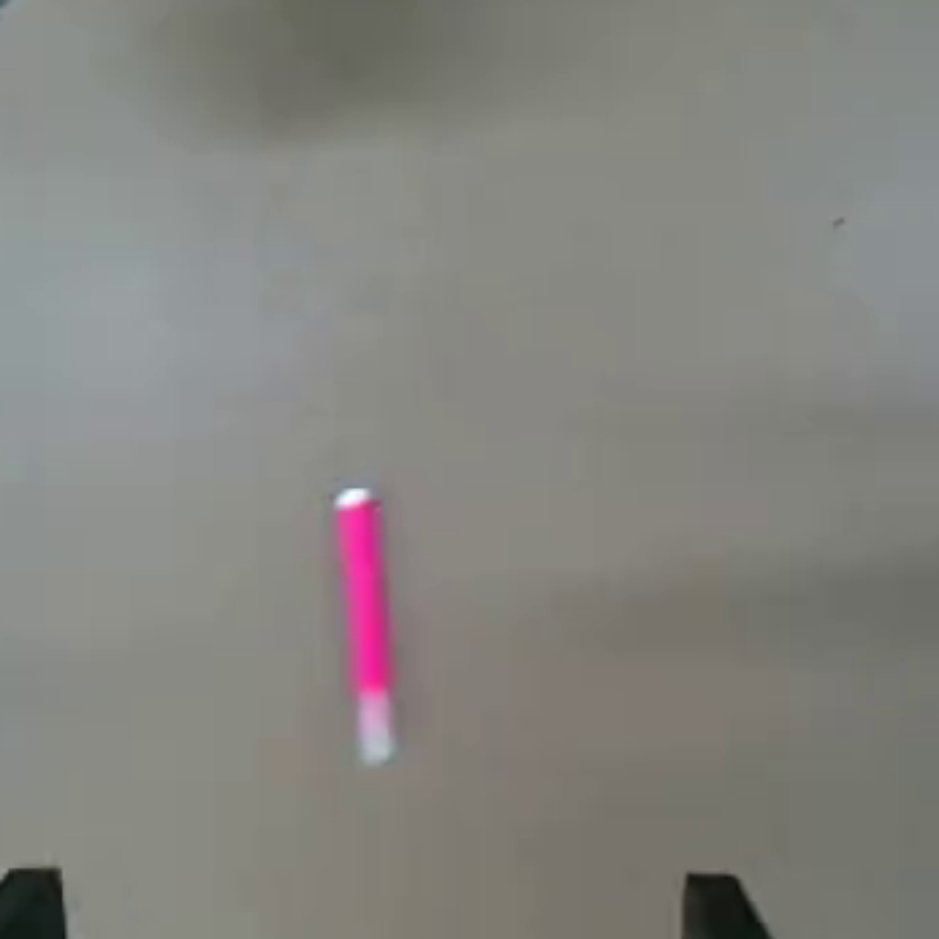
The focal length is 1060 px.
What lateral correction lines the TCP up with the pink marker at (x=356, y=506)? Tell me briefly.
Answer: Roughly 1.4 inches to the left.
Determine the axial distance between the fingertips and the pink marker. Tell me briefly.
Answer: 13.7 inches from the fingertips.
in gripper frame, up/down to the pink marker? Tell me briefly.
Answer: Offset is 1.0 inches up.
